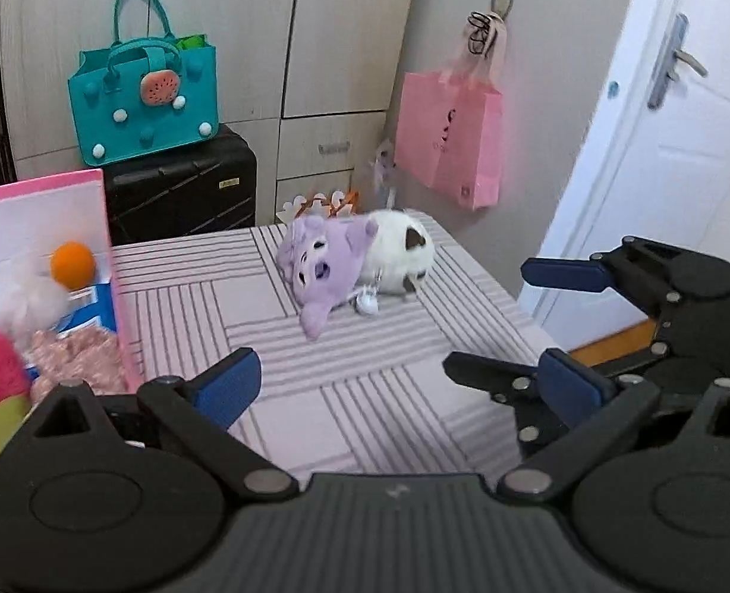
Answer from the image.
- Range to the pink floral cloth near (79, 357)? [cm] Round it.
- Approx. 24 centimeters
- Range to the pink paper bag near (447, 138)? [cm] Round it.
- Approx. 96 centimeters
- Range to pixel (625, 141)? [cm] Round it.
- Approx. 76 centimeters
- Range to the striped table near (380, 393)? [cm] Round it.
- Approx. 33 centimeters
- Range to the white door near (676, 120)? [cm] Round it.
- Approx. 78 centimeters
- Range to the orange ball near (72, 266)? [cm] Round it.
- Approx. 30 centimeters
